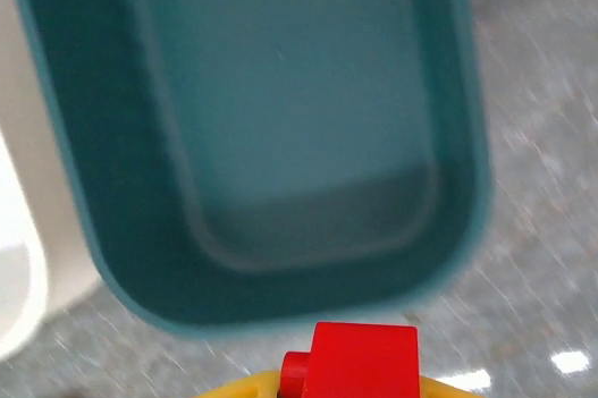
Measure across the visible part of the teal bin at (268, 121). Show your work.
True span ~ 16.3 cm
Edge pixels: (61, 152), (481, 106)
Span in pixels = sqrt((481 - 61)**2 + (152 - 106)**2) = 423 px
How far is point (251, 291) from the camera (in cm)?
22.0
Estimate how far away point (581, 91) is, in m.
0.207
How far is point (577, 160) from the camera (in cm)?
21.2
